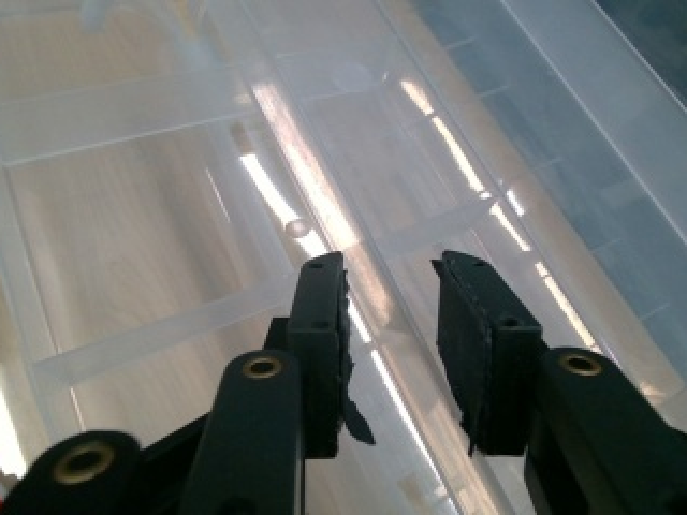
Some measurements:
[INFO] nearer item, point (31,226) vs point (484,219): point (31,226)
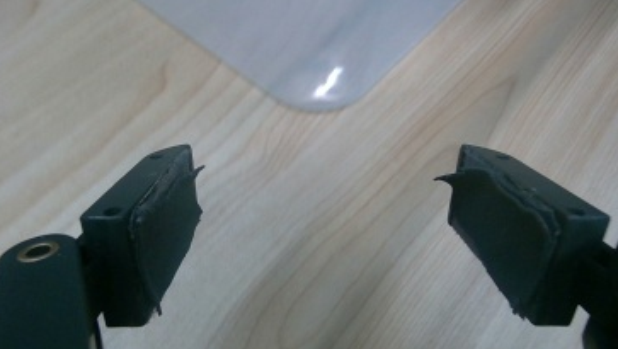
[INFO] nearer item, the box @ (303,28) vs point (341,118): point (341,118)
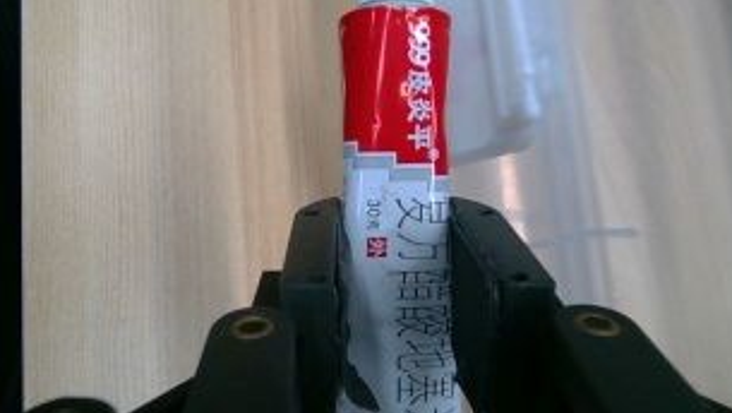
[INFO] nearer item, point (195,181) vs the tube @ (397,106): the tube @ (397,106)
